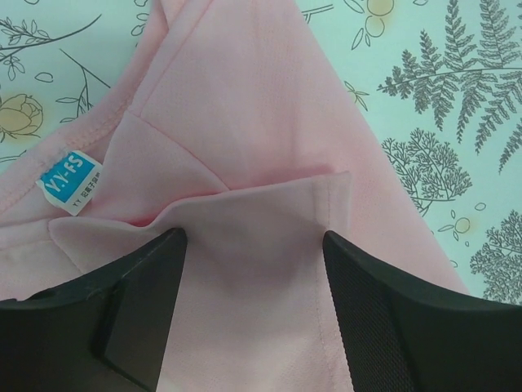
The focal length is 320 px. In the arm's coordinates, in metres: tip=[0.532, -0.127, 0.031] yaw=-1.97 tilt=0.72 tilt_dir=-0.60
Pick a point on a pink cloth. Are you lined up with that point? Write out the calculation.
Pink cloth: at (229, 136)
Where the gripper would land if lowered vertically: (251, 237)
Gap right in the picture ~ -0.010 m
Gap up in the picture ~ 0.047 m
Picture right, in the arm's axes = (cos(yaw), sin(yaw)) = (cos(-1.97), sin(-1.97)) = (-0.389, -0.921)
Picture up, in the arm's axes = (-sin(yaw), cos(yaw)) = (0.921, -0.389)
Move = gap right * picture right + gap up * picture up = -0.010 * (-0.389, -0.921) + 0.047 * (0.921, -0.389) = (0.047, -0.009) m
New position = tip + move = (0.532, -0.127) + (0.047, -0.009) = (0.579, -0.136) m
Length of the move = sqrt(0.047**2 + (-0.009)**2) = 0.048 m
Lined up (within 0.02 m)? 0.048 >= 0.02, so no
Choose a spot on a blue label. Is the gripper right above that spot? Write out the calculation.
Blue label: at (64, 179)
Where the gripper would land if lowered vertically: (251, 237)
Gap right in the picture ~ -0.080 m
Gap up in the picture ~ 0.029 m
Picture right, in the arm's axes = (cos(yaw), sin(yaw)) = (cos(-1.97), sin(-1.97)) = (-0.389, -0.921)
Picture up, in the arm's axes = (-sin(yaw), cos(yaw)) = (0.921, -0.389)
Move = gap right * picture right + gap up * picture up = -0.080 * (-0.389, -0.921) + 0.029 * (0.921, -0.389) = (0.058, 0.062) m
New position = tip + move = (0.532, -0.127) + (0.058, 0.062) = (0.590, -0.065) m
Length of the move = sqrt(0.058**2 + 0.062**2) = 0.085 m
Lined up (within 0.02 m)? 0.085 >= 0.02, so no
